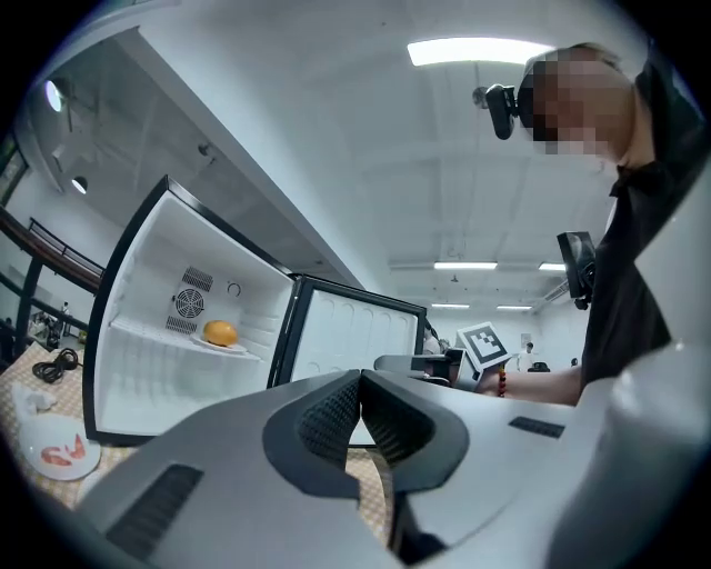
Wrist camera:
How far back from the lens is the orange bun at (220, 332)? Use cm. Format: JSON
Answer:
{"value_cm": 34}
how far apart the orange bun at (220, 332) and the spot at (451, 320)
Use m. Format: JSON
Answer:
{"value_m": 6.24}
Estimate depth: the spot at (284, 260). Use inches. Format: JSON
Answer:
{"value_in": 155}
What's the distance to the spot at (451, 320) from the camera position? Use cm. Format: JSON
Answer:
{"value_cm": 532}
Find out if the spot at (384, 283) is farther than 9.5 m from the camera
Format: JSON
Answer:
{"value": false}
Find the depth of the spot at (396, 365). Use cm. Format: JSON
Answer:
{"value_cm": 23}
